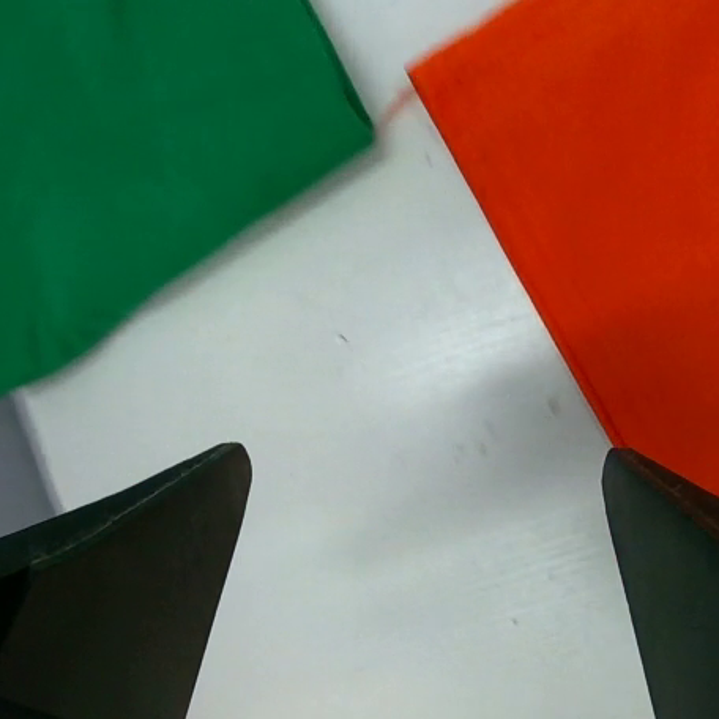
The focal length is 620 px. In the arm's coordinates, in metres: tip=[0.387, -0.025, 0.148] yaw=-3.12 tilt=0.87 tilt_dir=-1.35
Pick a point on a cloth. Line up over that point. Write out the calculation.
Cloth: pixel (126, 133)
Going straight down, the gripper lands at: (507, 415)
Error right in the picture ≈ -0.181 m
Error up in the picture ≈ 0.135 m
Picture right, in the arm's axes = (cos(yaw), sin(yaw)) = (cos(-3.12), sin(-3.12)) = (-1.000, -0.022)
Picture up, in the arm's axes = (-sin(yaw), cos(yaw)) = (0.022, -1.000)
Move = error right · picture right + error up · picture up = -0.181 · (-1.000, -0.022) + 0.135 · (0.022, -1.000) = (0.184, -0.131) m
New position = tip + move = (0.387, -0.025) + (0.184, -0.131) = (0.571, -0.156) m
Distance to move = √(0.184² + (-0.131)²) = 0.226 m
Lined up before moving (within 0.02 m)? 0.226 ≥ 0.02, so no
